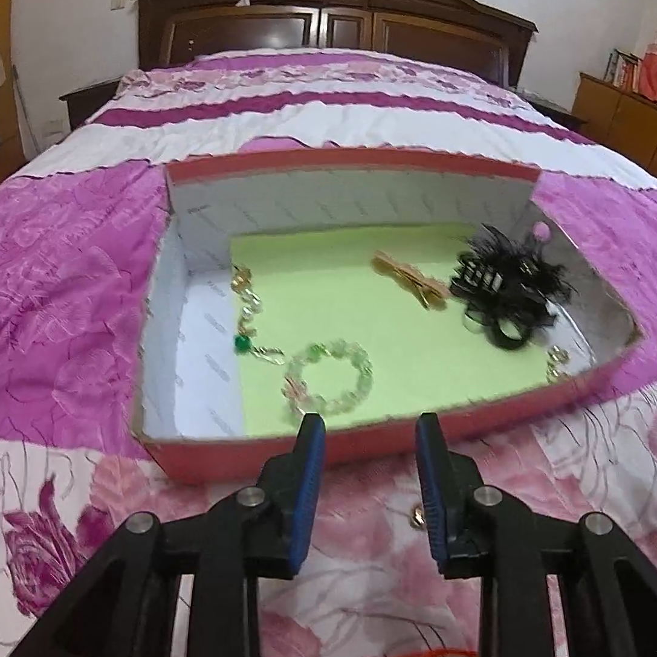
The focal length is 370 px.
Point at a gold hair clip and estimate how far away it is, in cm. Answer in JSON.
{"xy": [408, 280], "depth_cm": 25.7}
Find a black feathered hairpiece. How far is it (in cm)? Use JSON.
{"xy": [512, 289], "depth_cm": 22.3}
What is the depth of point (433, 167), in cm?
23.4
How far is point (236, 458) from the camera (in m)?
0.133
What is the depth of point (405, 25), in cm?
131.4
